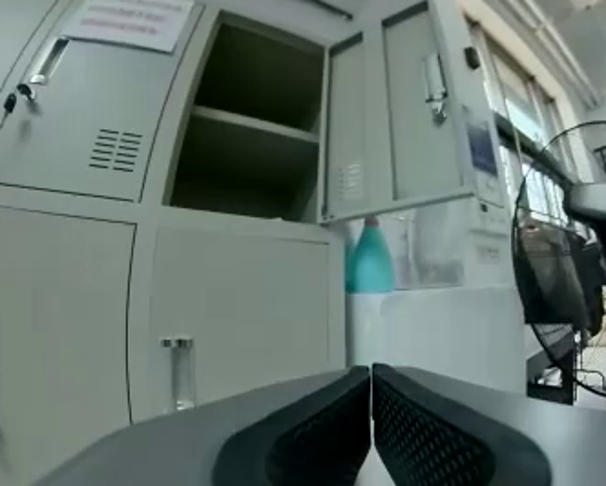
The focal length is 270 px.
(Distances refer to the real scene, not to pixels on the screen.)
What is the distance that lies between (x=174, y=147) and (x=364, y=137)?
30.3 centimetres

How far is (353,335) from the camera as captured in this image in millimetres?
459

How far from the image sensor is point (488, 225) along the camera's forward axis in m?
1.331

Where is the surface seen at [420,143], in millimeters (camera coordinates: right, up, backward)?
(169, 147, -363)

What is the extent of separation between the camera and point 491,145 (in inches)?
60.46

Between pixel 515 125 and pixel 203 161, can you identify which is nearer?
pixel 203 161

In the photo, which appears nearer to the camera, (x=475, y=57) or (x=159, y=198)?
(x=159, y=198)

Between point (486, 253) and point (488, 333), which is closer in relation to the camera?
point (488, 333)

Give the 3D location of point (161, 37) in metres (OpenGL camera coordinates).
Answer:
(-0.267, 0.355, -0.410)

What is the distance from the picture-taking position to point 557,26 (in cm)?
238.0

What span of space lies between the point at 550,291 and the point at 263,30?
192.1 cm

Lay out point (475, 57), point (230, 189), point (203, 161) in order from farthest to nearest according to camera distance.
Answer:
1. point (475, 57)
2. point (230, 189)
3. point (203, 161)

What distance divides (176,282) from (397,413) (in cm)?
35.4

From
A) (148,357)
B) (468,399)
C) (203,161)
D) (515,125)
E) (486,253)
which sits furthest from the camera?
(515,125)

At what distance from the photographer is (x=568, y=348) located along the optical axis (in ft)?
2.849

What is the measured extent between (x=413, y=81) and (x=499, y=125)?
2662 millimetres

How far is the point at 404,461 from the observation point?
79 millimetres

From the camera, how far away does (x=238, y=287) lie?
15.86 inches

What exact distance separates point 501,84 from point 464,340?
347.3cm

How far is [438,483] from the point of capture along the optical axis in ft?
0.196

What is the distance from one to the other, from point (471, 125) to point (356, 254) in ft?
5.180

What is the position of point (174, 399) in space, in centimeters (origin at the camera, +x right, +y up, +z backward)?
(-17.8, -20.7, -34.2)

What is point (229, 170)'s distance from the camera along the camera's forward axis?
2.360 feet
